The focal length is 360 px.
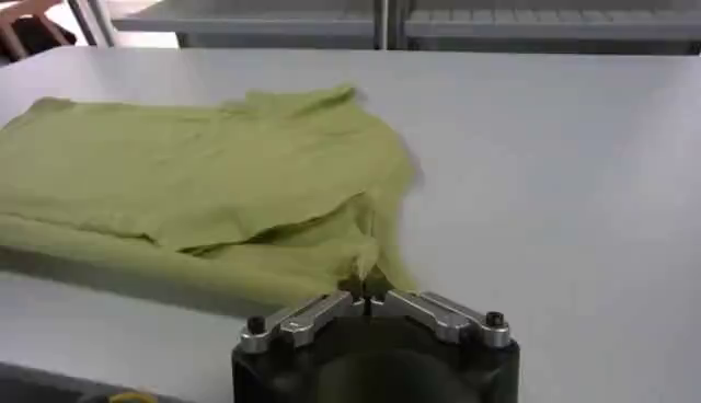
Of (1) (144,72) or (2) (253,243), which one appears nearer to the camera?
(2) (253,243)

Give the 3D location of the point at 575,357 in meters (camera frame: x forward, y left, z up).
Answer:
(0.217, -0.133, -0.090)

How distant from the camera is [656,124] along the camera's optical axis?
0.414 m

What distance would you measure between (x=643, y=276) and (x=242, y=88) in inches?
20.46

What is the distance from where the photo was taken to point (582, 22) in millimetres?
939

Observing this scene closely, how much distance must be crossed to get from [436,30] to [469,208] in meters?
0.836

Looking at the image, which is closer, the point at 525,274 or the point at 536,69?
the point at 525,274

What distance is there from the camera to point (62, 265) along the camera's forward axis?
0.942 ft

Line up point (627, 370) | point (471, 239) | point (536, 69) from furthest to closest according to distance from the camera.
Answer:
point (536, 69)
point (471, 239)
point (627, 370)

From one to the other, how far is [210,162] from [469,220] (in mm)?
252

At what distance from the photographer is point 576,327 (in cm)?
23.1

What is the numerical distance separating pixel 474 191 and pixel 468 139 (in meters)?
0.093

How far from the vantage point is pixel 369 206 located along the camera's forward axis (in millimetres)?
303

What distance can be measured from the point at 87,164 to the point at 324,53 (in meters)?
0.416

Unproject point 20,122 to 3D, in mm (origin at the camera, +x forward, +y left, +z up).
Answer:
(465, 433, 112)

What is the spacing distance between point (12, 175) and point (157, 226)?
0.206 m

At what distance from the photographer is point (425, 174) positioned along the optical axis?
36.0 centimetres

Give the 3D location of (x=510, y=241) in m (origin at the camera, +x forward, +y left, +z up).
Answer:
(0.289, -0.125, -0.026)

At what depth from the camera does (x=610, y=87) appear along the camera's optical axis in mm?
494

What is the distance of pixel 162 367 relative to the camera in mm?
222

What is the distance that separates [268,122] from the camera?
16.72 inches

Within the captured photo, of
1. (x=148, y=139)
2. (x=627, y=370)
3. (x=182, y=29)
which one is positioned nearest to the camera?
(x=627, y=370)

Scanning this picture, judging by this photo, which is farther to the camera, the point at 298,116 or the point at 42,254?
the point at 298,116
